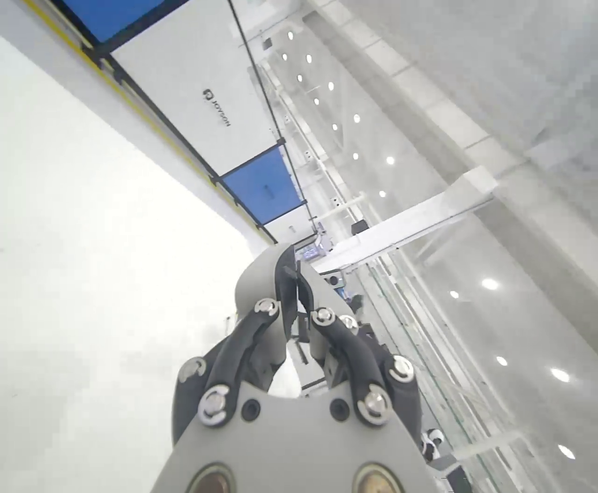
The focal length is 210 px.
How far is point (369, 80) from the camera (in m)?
3.744
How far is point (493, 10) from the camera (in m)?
2.283
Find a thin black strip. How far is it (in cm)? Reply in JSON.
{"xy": [281, 141], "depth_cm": 194.6}
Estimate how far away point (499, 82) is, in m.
2.451
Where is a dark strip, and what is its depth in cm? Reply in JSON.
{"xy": [160, 10], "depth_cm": 115.0}
